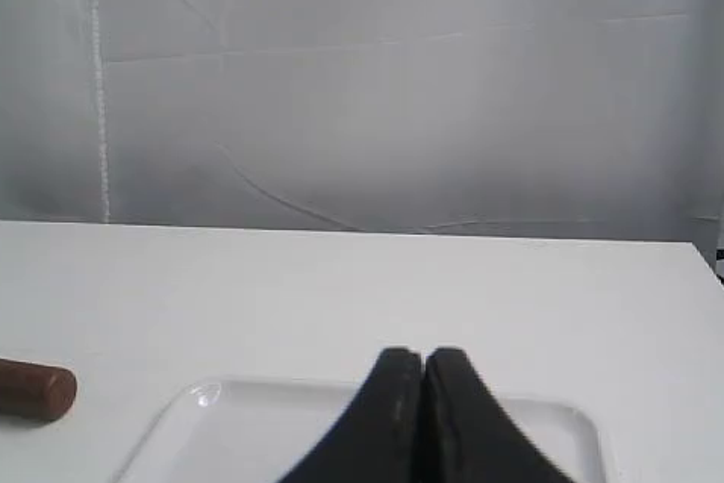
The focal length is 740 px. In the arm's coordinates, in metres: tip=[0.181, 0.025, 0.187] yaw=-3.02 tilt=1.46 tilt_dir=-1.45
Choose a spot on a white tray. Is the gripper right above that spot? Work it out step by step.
White tray: at (226, 439)
Spot straight below the gripper: below the image
Gap right in the image ≈ -0.103 m
Gap up in the image ≈ 0.246 m
Image right, in the arm's axes = (cos(yaw), sin(yaw)) = (cos(-3.02), sin(-3.02)) = (-0.993, -0.121)
Image up, in the arm's axes = (-sin(yaw), cos(yaw)) = (0.121, -0.993)
Move = gap right × image right + gap up × image up = -0.103 × (-0.993, -0.121) + 0.246 × (0.121, -0.993) = (0.132, -0.232) m
New position = tip + move = (0.181, 0.025) + (0.132, -0.232) = (0.313, -0.207) m
Length of the move = √(0.132² + (-0.232)²) = 0.267 m
Lined up (within 0.02 m)? 0.267 ≥ 0.02, so no
